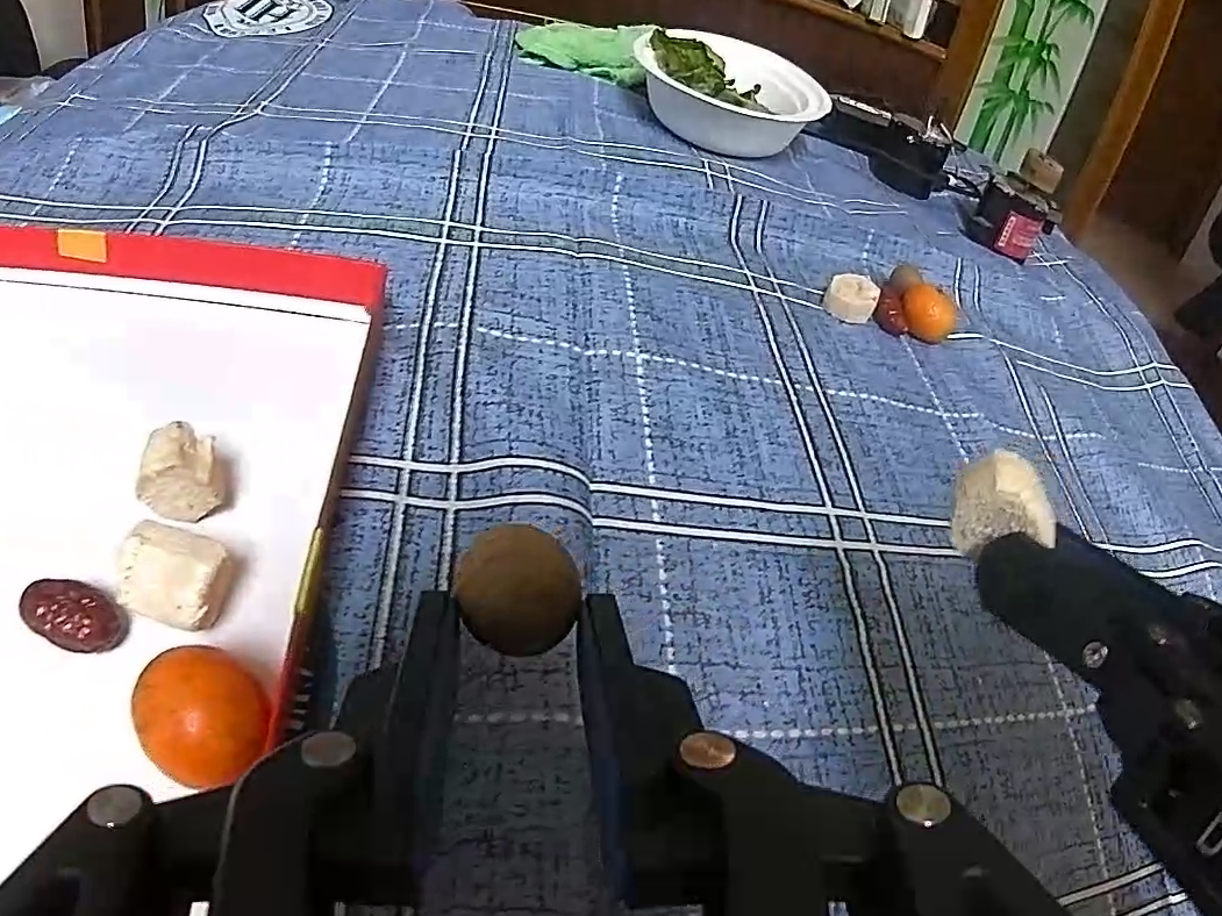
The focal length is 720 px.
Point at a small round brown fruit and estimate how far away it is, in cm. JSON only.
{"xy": [514, 578], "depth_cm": 11.5}
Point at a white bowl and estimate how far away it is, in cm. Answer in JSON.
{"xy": [721, 127], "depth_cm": 41.7}
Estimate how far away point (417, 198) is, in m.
0.337
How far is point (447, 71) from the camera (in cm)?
47.5
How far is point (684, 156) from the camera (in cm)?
41.8
